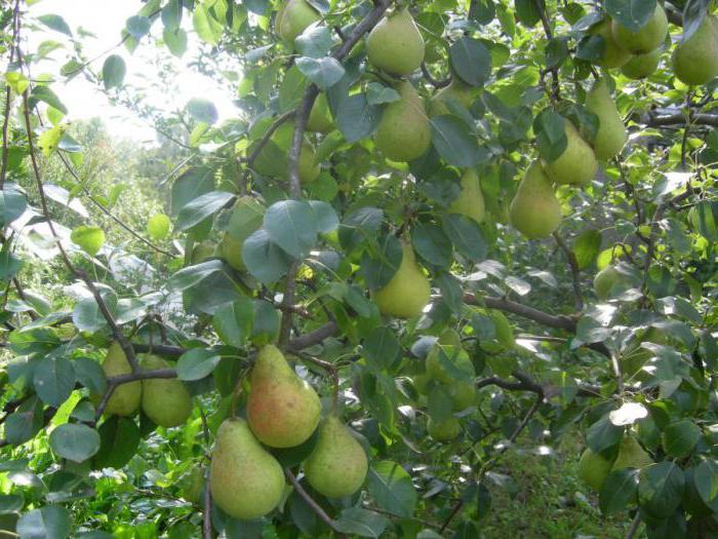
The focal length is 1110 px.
> Is it the green pear @ (280, 401) or the green leaf @ (392, 488) that's farther from the camera?
A: the green pear
B: the green leaf
B
> How long is the green pear @ (280, 401), measured along its longest visible side?
A: 13 cm
B: 19 cm
C: 9 cm
C
> How wide is the green leaf @ (392, 488) where the fingers would close on it?
A: 9 cm
B: 2 cm
C: 4 cm
C
> Give me the longest visible dimension of the ripe pear @ (243, 473).
A: 5 cm
B: 9 cm
C: 3 cm
B
> the green pear @ (280, 401) how wide
A: 9 cm
B: 4 cm
C: 6 cm
C
> Would the ripe pear @ (243, 473) go between two walls 13 cm apart?
A: No
B: Yes
B
> How far into the scene is the ripe pear @ (243, 473), counting from the camera?
A: 20 cm
B: 96 cm
C: 9 cm
D: 44 cm
B
